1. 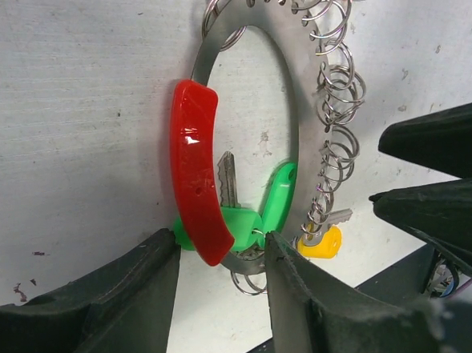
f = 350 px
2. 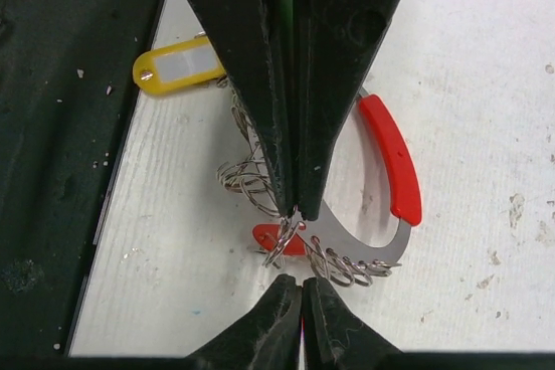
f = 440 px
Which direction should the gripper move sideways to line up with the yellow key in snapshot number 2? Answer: left
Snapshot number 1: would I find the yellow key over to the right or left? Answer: right
